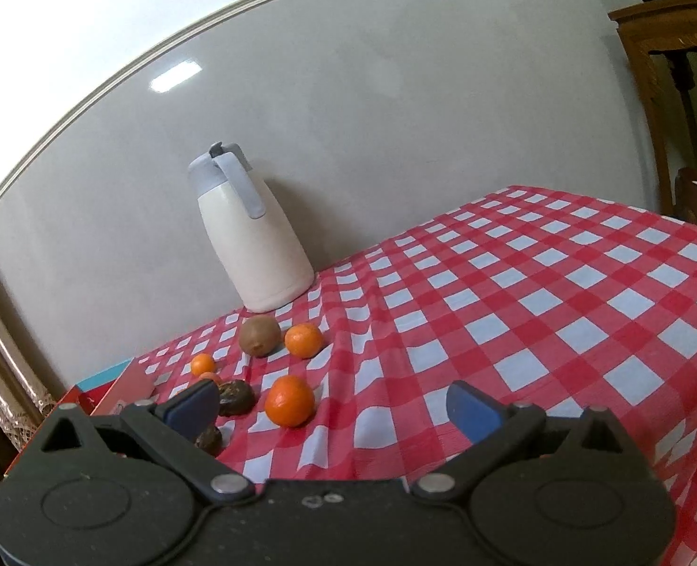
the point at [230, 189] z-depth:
46.1 centimeters
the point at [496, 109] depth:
58.5 centimeters
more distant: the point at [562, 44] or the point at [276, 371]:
the point at [562, 44]
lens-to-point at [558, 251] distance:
31.9 centimeters
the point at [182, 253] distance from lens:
61.0 centimeters
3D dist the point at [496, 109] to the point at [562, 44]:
28.7 centimeters
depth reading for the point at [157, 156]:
55.0 centimeters
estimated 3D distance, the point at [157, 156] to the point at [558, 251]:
64.7 centimeters
